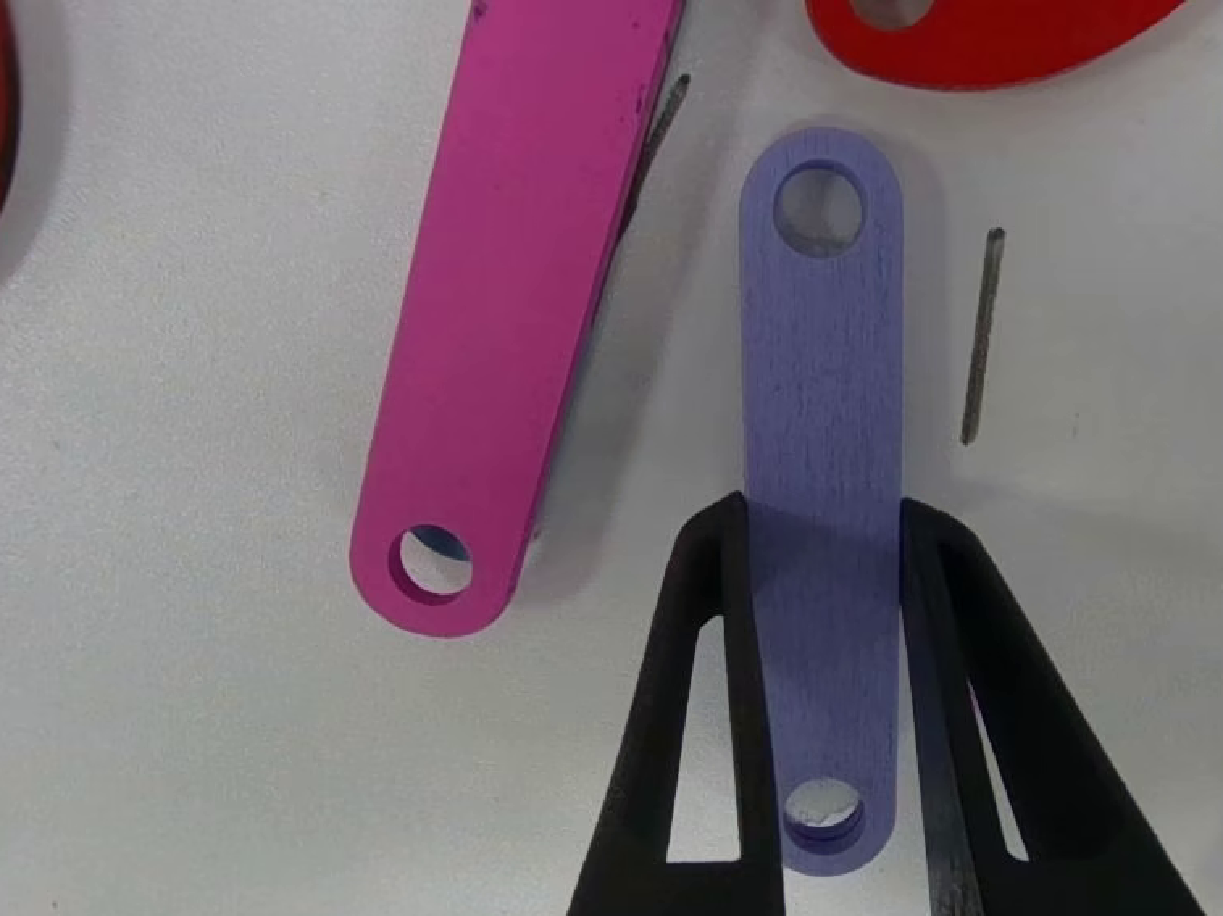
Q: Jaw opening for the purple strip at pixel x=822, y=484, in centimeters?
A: About 1.7 cm.
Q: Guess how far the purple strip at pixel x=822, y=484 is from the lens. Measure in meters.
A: 0.117 m or so.
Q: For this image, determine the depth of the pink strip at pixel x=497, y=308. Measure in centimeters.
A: 11.4 cm.
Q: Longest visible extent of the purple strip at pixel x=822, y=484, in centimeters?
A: It's about 8.8 cm long.
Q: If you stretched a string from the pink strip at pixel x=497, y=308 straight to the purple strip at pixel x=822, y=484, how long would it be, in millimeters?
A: About 41 mm apart.
